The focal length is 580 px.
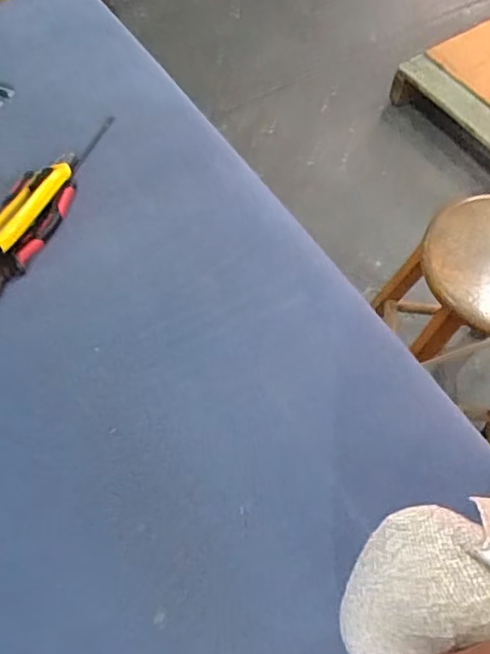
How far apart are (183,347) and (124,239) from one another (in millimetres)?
126

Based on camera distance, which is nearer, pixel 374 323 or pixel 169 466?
pixel 169 466

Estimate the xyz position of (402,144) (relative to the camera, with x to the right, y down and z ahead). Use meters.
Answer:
(0.457, -0.527, 1.675)

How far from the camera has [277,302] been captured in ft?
1.702

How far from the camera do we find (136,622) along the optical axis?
388mm

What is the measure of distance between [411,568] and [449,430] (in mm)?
241

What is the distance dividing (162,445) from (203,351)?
0.086m

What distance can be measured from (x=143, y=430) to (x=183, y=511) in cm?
7.1

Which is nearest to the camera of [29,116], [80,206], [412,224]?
[80,206]

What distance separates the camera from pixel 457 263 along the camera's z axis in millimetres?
919

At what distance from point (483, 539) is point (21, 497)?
32.9 cm

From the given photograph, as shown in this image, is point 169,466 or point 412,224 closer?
point 169,466

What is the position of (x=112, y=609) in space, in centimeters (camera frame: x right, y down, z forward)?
(-8.9, 18.8, 39.3)

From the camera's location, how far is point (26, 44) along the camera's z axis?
2.214ft

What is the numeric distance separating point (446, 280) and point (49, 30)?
650 millimetres

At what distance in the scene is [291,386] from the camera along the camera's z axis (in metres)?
0.482

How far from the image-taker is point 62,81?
64.9cm

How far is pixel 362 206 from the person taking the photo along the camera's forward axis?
1.558 meters

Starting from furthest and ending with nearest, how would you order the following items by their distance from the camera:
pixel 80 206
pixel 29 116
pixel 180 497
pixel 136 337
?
pixel 29 116 > pixel 80 206 > pixel 136 337 > pixel 180 497

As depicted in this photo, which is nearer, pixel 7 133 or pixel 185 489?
pixel 185 489

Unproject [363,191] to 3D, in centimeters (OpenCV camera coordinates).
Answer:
(32.7, -37.3, 160.1)

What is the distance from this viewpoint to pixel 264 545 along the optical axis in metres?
0.412

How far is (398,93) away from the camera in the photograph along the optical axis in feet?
5.514
